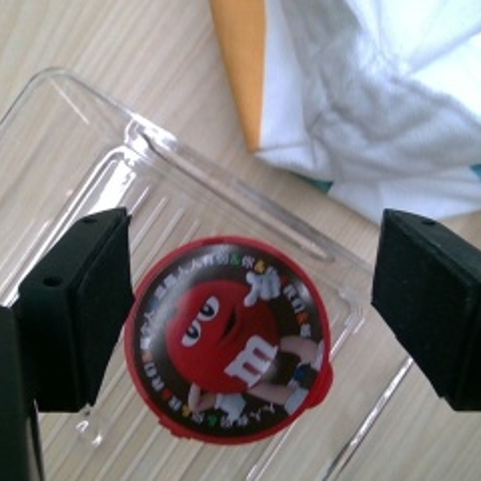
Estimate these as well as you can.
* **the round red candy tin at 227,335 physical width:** 2.4 in.
